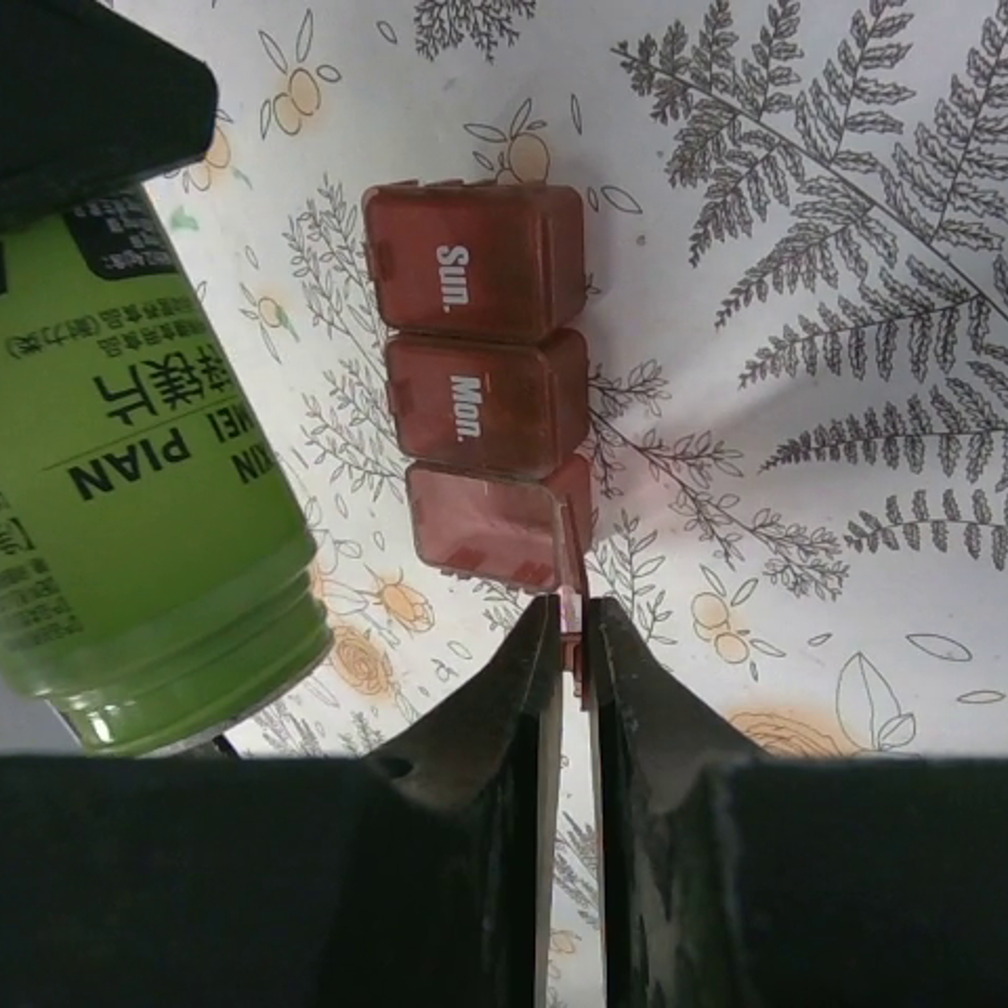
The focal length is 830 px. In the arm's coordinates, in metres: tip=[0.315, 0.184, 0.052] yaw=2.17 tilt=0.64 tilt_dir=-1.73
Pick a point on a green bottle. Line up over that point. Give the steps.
Green bottle: at (99, 505)
Going straight down, the gripper lands at: (670, 520)
Gap right in the image ≈ -0.040 m
Gap up in the image ≈ 0.038 m
Image right, in the arm's axes = (cos(yaw), sin(yaw)) = (cos(2.17), sin(2.17)) = (-0.564, 0.826)
Image up, in the arm's axes = (-sin(yaw), cos(yaw)) = (-0.826, -0.564)
Move = gap right × image right + gap up × image up = -0.040 × (-0.564, 0.826) + 0.038 × (-0.826, -0.564) = (-0.009, -0.054) m
New position = tip + move = (0.315, 0.184) + (-0.009, -0.054) = (0.306, 0.130) m
Distance to move = √((-0.009)² + (-0.054)²) = 0.055 m
Already lined up (within 0.02 m)? 0.055 ≥ 0.02, so no
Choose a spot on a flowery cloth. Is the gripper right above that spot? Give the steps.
Flowery cloth: at (912, 324)
Going straight down, the gripper lands at: (670, 520)
Gap right in the image ≈ 0.045 m
Gap up in the image ≈ 0.049 m
Image right, in the arm's axes = (cos(yaw), sin(yaw)) = (cos(2.17), sin(2.17)) = (-0.564, 0.826)
Image up, in the arm's axes = (-sin(yaw), cos(yaw)) = (-0.826, -0.564)
Move = gap right × image right + gap up × image up = 0.045 × (-0.564, 0.826) + 0.049 × (-0.826, -0.564) = (-0.066, 0.010) m
New position = tip + move = (0.315, 0.184) + (-0.066, 0.010) = (0.249, 0.194) m
Distance to move = √((-0.066)² + 0.010²) = 0.067 m
Lined up (within 0.02 m)? 0.067 ≥ 0.02, so no
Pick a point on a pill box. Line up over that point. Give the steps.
Pill box: at (469, 261)
Going straight down, the gripper lands at: (670, 520)
Gap right in the image ≈ -0.033 m
Gap up in the image ≈ 0.058 m
Image right, in the arm's axes = (cos(yaw), sin(yaw)) = (cos(2.17), sin(2.17)) = (-0.564, 0.826)
Image up, in the arm's axes = (-sin(yaw), cos(yaw)) = (-0.826, -0.564)
Move = gap right × image right + gap up × image up = -0.033 × (-0.564, 0.826) + 0.058 × (-0.826, -0.564) = (-0.029, -0.060) m
New position = tip + move = (0.315, 0.184) + (-0.029, -0.060) = (0.286, 0.124) m
Distance to move = √((-0.029)² + (-0.060)²) = 0.067 m
Already lined up (within 0.02 m)? 0.067 ≥ 0.02, so no
